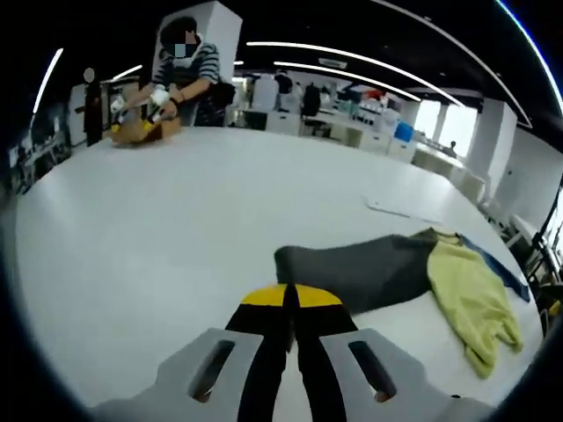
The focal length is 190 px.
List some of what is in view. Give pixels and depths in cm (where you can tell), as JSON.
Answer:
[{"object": "thin flat white sheet", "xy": [402, 205], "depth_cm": 45.5}, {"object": "cardboard box", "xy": [141, 130], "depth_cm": 59.7}, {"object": "grey sleeve", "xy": [361, 268]}]

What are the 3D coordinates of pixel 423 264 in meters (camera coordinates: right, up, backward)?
(0.244, -0.104, -0.263)

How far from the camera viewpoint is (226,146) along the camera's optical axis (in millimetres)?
673

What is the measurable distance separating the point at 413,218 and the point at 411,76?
17.851ft

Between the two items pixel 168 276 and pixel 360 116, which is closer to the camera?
pixel 168 276

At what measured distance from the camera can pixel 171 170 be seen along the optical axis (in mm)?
455

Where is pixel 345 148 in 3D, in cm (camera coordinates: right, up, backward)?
(28.1, 29.6, -88.0)

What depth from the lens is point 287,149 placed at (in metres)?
0.72

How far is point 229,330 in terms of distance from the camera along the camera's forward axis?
0.203ft

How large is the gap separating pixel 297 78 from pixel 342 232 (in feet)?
20.66

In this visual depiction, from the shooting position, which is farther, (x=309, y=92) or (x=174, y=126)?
(x=309, y=92)

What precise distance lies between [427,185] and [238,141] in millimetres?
849

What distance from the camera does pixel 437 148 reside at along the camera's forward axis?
327.1 cm

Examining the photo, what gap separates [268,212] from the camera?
0.35 meters

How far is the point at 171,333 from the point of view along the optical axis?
0.452 ft

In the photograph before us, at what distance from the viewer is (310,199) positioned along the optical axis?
0.41 metres

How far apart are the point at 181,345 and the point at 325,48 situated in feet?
17.30
